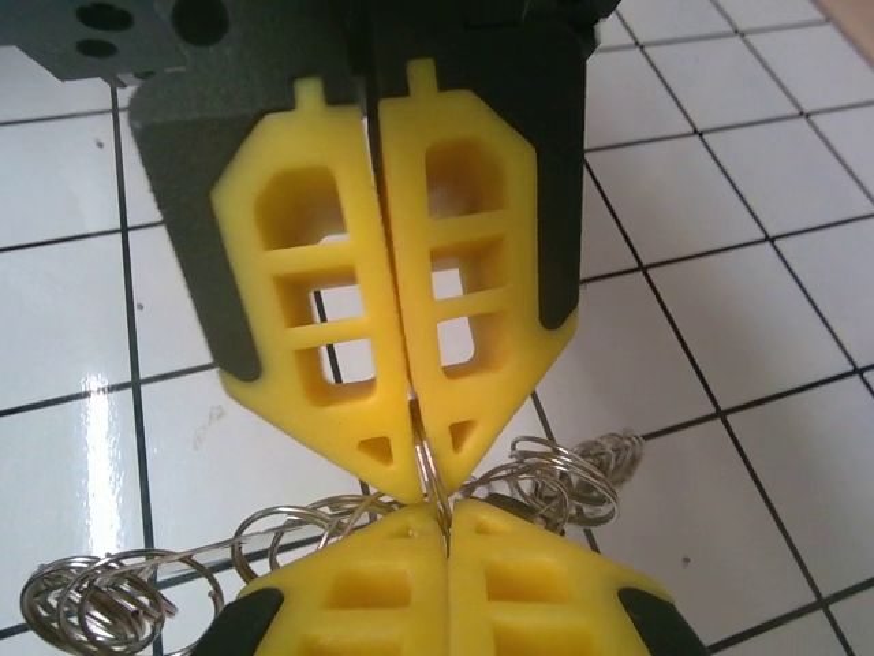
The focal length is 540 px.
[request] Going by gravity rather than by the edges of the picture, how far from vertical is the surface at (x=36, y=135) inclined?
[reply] 90°
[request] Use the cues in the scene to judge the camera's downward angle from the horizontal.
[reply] 63°
